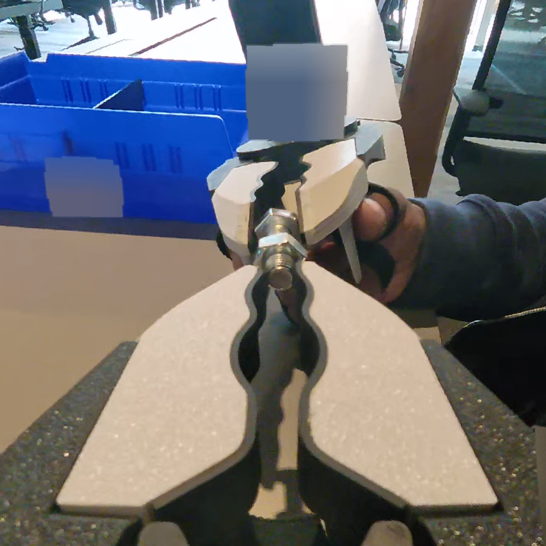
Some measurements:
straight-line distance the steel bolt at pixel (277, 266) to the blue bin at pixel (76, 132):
12.1 inches
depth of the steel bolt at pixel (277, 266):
5.7 inches
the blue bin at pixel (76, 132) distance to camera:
14.9 inches
